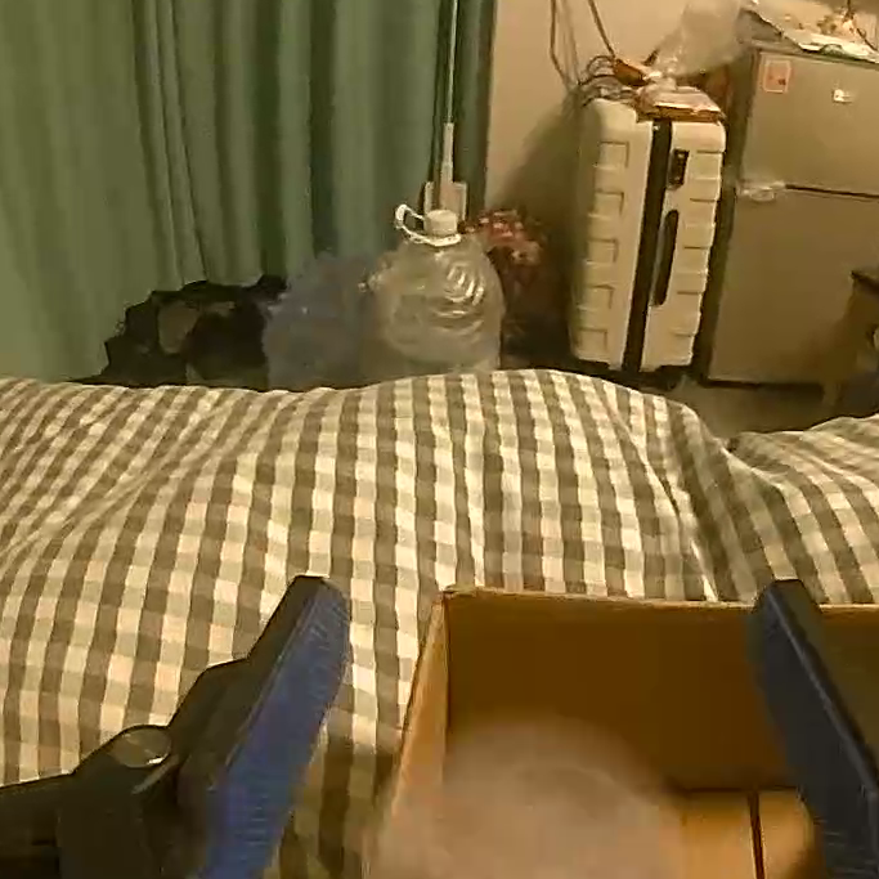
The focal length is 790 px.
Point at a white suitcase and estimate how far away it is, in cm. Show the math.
Location: (644, 214)
Endpoints: (578, 231), (712, 247)
Size in the image = √((712 - 578)² + (247 - 231)²) = 135 px
True size ≈ 28.4 cm
Distance = focal length · true size / size in the image = 790 · 28.4 / 135 = 166.2 cm
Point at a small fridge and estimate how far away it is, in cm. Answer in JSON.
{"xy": [823, 126], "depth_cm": 154.8}
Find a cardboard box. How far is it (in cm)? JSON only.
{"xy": [658, 673], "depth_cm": 22.3}
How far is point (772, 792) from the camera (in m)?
0.259
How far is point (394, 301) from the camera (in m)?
1.430
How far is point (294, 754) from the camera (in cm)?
8.8
